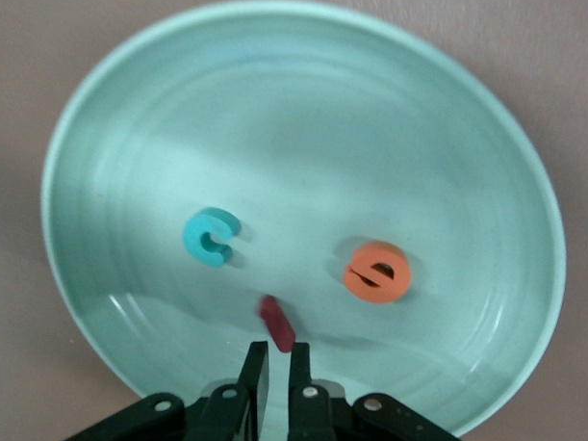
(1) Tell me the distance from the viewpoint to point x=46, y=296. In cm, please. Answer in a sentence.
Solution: Point x=46, y=296 appears at a camera distance of 20.3 centimetres.
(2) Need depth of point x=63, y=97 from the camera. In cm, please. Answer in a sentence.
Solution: The photo places point x=63, y=97 at a depth of 15.4 centimetres.
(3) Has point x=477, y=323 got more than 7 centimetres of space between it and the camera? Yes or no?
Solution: yes
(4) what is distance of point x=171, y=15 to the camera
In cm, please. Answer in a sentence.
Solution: Along the camera's viewing axis, point x=171, y=15 is 13.4 centimetres out.
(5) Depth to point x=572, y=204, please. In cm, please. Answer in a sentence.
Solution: Along the camera's viewing axis, point x=572, y=204 is 13.4 centimetres out.
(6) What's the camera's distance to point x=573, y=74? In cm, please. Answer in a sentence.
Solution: The range from the camera to point x=573, y=74 is 11.8 centimetres.
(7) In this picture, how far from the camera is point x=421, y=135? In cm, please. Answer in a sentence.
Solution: The depth of point x=421, y=135 is 12.6 centimetres.
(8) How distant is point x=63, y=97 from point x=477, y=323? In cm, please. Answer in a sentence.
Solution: As the crow flies, point x=477, y=323 to point x=63, y=97 is 19.3 centimetres.
